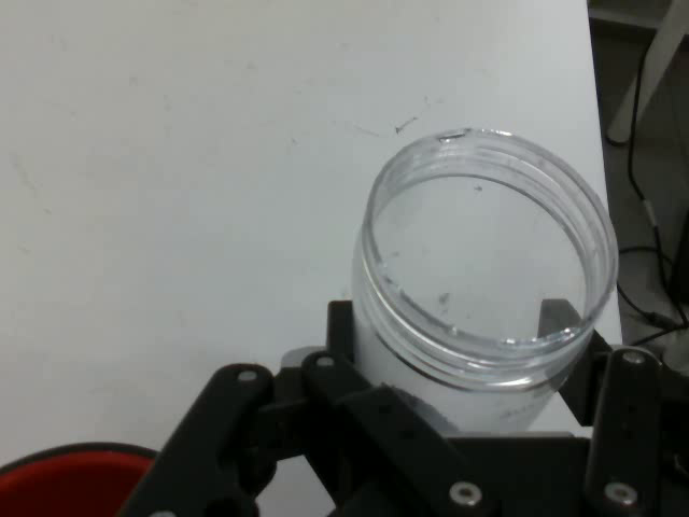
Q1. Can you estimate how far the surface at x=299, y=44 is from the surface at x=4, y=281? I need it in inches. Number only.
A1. 10.8

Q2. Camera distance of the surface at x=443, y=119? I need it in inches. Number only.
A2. 18.7

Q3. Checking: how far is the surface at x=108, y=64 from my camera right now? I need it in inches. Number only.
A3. 19.3

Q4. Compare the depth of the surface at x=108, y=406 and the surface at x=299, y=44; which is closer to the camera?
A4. surface at x=108, y=406

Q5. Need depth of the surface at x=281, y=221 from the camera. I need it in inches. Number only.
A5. 16.5

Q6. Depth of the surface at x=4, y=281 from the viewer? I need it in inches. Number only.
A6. 15.2

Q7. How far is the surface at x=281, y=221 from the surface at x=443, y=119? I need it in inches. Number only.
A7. 5.8

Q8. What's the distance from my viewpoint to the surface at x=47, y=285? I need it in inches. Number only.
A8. 15.2

